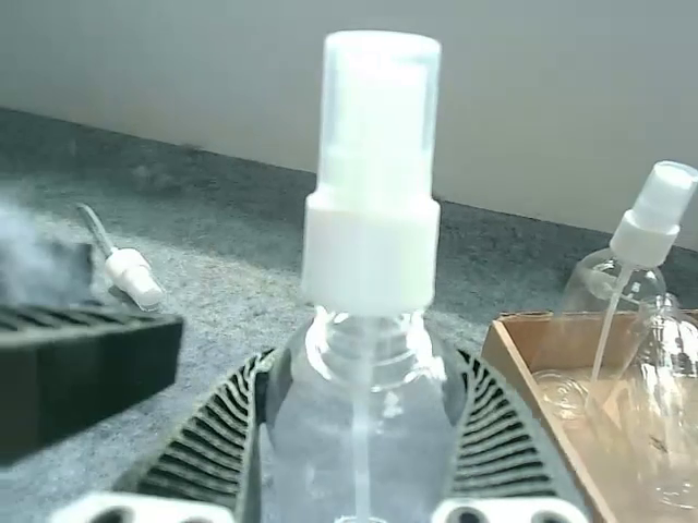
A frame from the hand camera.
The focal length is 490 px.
which one is more distant the point at (528, 189) or the point at (220, 427)
[A] the point at (528, 189)
[B] the point at (220, 427)
=> A
Depth estimate for the point at (346, 191), please.
[A] 0.15 m
[B] 0.07 m
=> B
Does the point at (217, 116) lie farther from the camera than the point at (76, 481)?
[A] Yes
[B] No
=> A
Tell me the distance from the viewpoint to the point at (29, 482).
[A] 0.11 m
[B] 0.21 m
[C] 0.06 m
=> B
Let me check the distance from the point at (346, 191) to the point at (13, 118).
[A] 0.59 m
[B] 0.95 m
=> A
In three-dimensional space, how far apart are the point at (29, 482) and the point at (528, 189)?
[A] 0.70 m
[B] 0.42 m
=> B
Can you tell how far the point at (13, 118) is from the camera?
[A] 0.22 m
[B] 0.33 m
[C] 0.51 m
=> C
